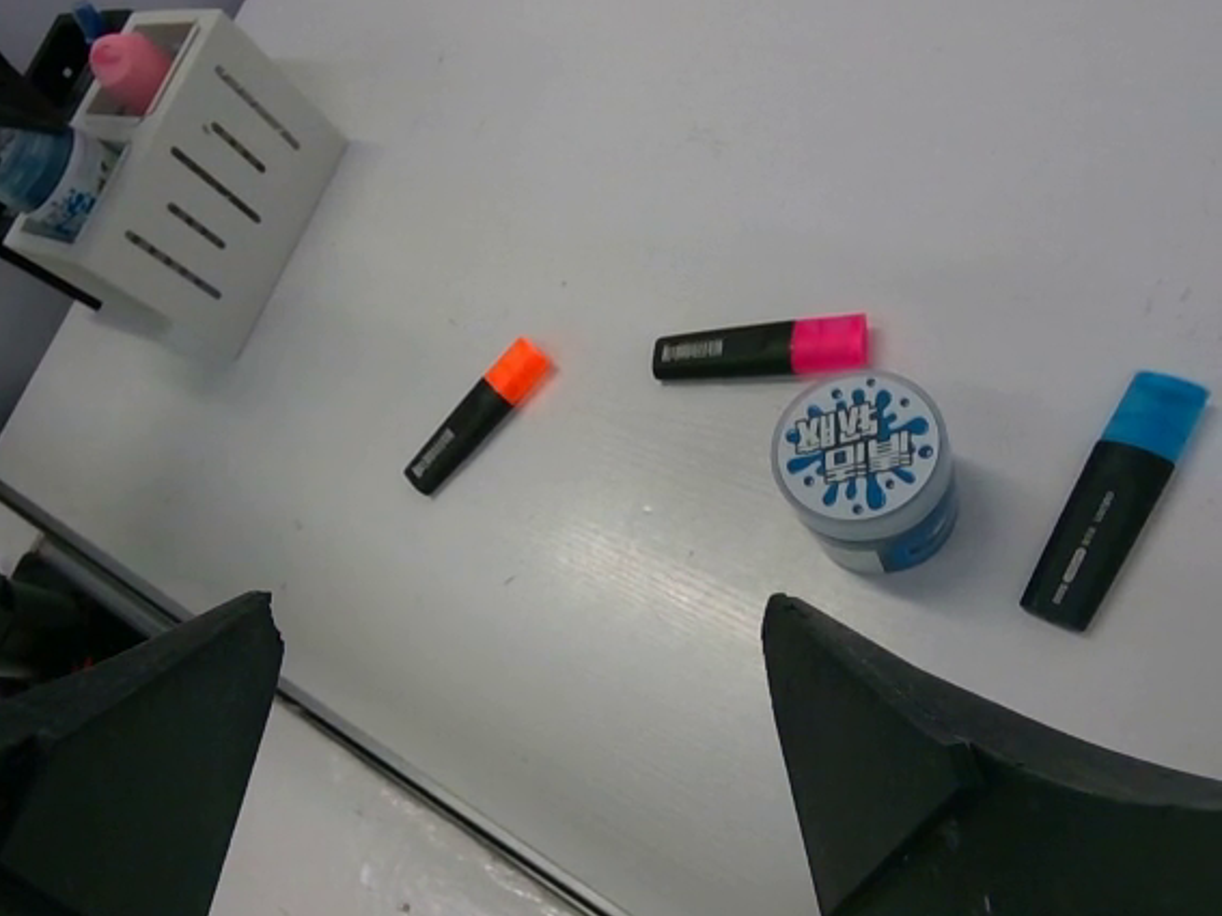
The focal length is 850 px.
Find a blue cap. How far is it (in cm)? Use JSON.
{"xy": [1158, 414], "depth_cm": 31.9}
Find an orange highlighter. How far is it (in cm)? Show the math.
Pixel: (524, 365)
Edges: (411, 483), (539, 349)
Size in pixels = √((539 - 411)² + (483 - 349)²) = 185 px
Real size ≈ 10.5 cm
Depth = focal length · real size / size in pixels = 850 · 10.5 / 185 = 48.2 cm
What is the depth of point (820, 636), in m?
0.119
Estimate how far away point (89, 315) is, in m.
0.736
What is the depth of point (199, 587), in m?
0.559
